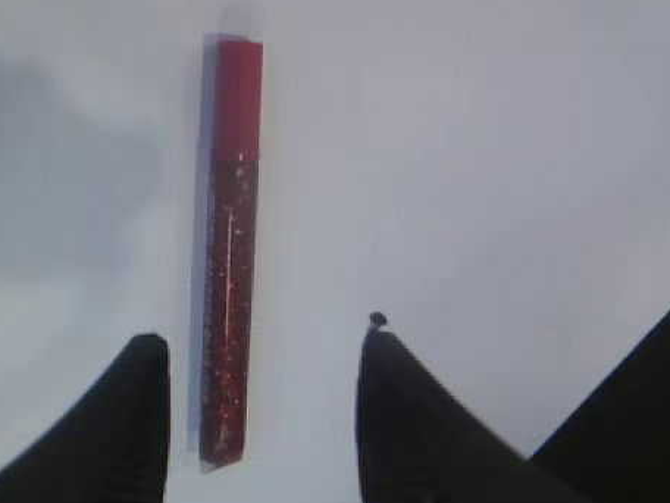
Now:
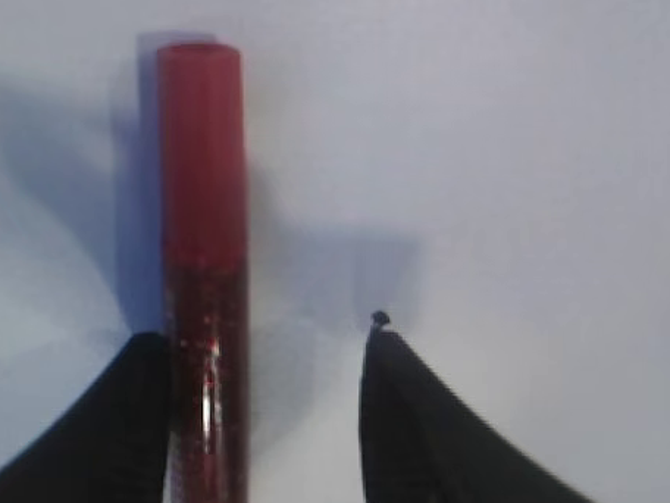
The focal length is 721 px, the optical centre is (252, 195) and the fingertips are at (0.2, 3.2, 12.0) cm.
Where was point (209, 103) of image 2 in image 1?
[246, 70]
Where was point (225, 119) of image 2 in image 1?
[253, 82]
